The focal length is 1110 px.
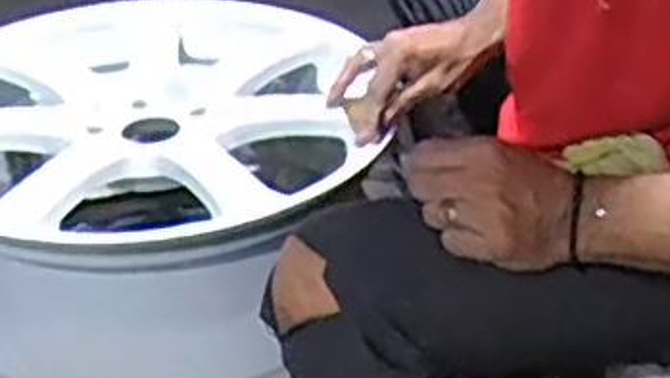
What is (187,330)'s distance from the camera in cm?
95.7

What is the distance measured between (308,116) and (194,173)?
5.18 inches

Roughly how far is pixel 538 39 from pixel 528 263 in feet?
0.628

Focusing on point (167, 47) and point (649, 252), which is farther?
point (167, 47)

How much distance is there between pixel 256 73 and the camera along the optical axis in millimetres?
1160

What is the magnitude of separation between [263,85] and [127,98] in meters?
0.141

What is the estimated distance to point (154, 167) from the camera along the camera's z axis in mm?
982

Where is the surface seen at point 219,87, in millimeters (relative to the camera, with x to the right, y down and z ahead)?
(-118, -104, 1145)

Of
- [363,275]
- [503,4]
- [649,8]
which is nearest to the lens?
[649,8]

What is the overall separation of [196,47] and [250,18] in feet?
0.215

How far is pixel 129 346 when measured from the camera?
38.16 inches

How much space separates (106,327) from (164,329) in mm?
55

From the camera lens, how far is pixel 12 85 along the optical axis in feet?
3.703

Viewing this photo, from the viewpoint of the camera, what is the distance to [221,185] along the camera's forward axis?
0.929 metres

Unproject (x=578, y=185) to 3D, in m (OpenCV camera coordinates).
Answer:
(0.165, -0.003, 0.741)

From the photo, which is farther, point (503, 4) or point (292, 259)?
point (503, 4)

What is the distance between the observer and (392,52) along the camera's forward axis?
97.8 cm

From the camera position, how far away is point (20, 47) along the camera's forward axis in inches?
44.55

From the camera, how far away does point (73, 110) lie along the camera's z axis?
1.106m

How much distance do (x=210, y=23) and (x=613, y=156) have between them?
513 millimetres

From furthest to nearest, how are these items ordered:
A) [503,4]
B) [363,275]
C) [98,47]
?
[98,47] → [503,4] → [363,275]

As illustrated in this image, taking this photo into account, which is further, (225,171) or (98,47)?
(98,47)

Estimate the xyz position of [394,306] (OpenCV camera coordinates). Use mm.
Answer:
(43, 84, 788)
